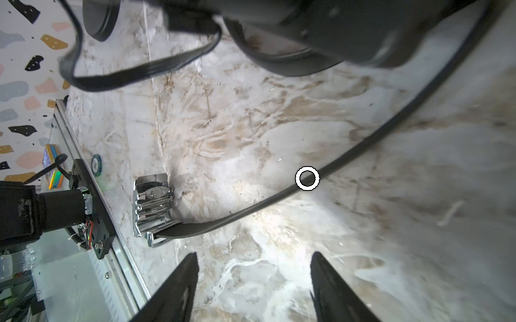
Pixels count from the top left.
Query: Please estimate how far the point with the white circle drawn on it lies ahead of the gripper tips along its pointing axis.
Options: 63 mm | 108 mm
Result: 63 mm
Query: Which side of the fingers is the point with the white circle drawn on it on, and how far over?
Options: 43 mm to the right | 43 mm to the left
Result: 43 mm to the right
